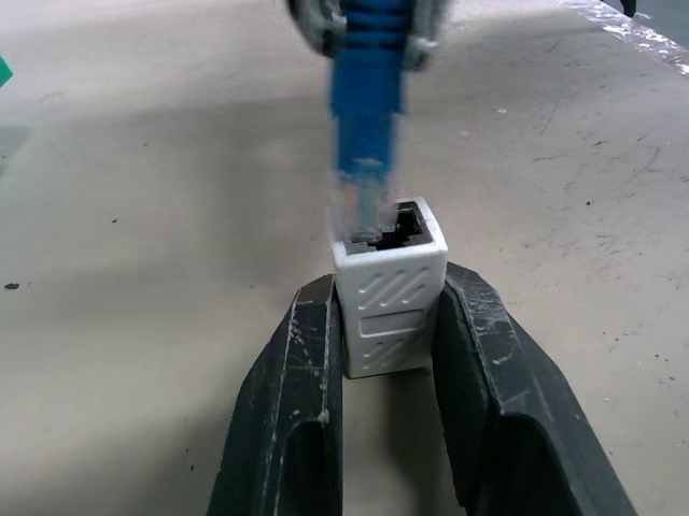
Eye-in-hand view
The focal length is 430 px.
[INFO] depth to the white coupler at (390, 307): 3.2 inches
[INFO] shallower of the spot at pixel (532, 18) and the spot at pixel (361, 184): the spot at pixel (361, 184)
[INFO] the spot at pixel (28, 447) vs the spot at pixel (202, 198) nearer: the spot at pixel (28, 447)
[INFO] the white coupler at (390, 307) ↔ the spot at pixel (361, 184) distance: 1.0 inches
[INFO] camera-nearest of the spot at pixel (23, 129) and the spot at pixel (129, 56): the spot at pixel (23, 129)
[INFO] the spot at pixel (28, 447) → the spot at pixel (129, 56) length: 7.9 inches
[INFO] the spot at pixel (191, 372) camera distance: 3.7 inches
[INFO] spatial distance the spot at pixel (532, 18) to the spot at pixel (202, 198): 7.9 inches
